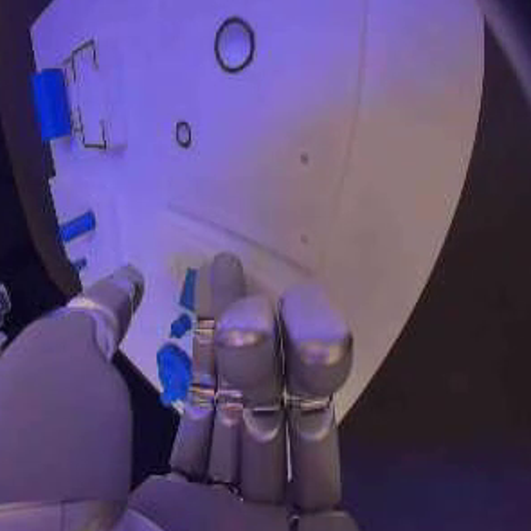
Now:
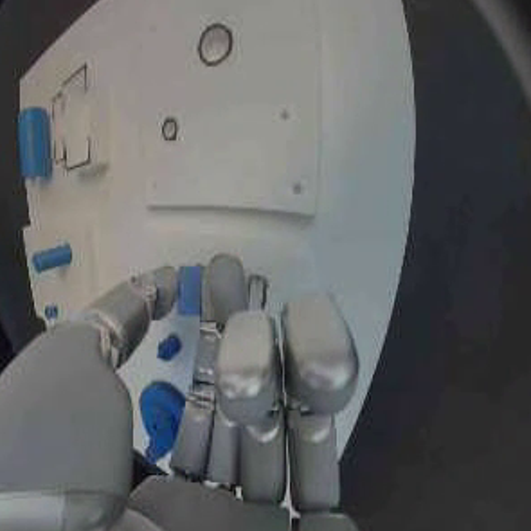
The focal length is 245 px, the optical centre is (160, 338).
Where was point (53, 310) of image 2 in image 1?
[82, 263]
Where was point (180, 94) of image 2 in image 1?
[196, 95]
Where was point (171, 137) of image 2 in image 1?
[185, 143]
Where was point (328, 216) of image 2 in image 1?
[331, 274]
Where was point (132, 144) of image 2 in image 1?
[148, 135]
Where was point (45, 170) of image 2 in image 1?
[67, 132]
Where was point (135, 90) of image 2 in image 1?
[149, 76]
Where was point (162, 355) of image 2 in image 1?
[174, 332]
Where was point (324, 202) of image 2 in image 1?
[330, 260]
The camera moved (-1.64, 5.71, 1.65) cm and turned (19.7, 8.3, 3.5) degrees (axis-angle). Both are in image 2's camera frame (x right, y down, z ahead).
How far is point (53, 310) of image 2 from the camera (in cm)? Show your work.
Same point in image 1: (82, 263)
Lens distortion: too large to triangulate
Depth by eye ~ 26.6 cm
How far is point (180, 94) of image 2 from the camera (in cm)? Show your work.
Same point in image 1: (196, 95)
Lens distortion: too large to triangulate
Depth by eye ~ 12.3 cm
